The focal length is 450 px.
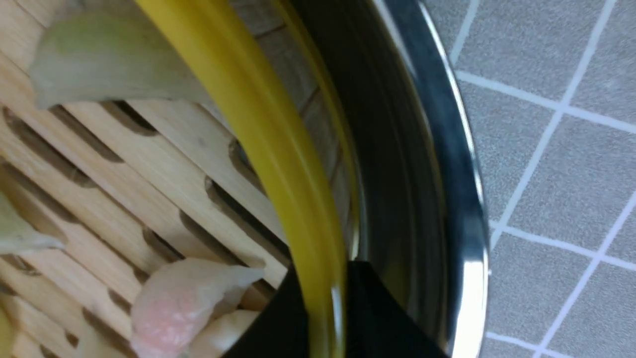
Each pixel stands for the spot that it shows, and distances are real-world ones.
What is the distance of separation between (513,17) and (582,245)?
0.087m

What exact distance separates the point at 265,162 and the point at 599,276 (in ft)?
0.496

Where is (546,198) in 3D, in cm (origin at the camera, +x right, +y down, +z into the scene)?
(8.0, 0.5, 15.9)

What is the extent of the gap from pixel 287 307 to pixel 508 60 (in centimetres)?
10.6

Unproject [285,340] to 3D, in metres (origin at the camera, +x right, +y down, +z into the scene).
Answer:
(-0.006, 0.027, 0.078)

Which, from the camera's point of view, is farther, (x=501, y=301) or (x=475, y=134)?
(x=501, y=301)

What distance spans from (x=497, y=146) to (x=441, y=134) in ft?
0.205

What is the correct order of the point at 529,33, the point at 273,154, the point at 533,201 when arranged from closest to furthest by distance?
the point at 273,154, the point at 529,33, the point at 533,201

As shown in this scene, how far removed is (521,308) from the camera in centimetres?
17.9

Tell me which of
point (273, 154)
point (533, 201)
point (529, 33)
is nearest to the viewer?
point (273, 154)

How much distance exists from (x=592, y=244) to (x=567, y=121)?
0.049 m

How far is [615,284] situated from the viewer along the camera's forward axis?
0.169m

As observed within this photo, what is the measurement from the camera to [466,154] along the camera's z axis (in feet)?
0.340

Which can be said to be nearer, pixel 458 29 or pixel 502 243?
pixel 458 29

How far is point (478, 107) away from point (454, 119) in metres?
0.056

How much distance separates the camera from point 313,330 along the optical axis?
0.089m

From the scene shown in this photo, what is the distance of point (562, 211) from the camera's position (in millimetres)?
160

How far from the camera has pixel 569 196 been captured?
0.158 m

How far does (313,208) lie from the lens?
82mm

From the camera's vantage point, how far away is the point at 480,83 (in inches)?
5.79

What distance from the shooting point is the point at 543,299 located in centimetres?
17.7

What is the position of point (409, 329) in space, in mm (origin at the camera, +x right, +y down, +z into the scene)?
(16, 27, 83)

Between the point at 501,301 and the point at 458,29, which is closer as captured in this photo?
the point at 458,29
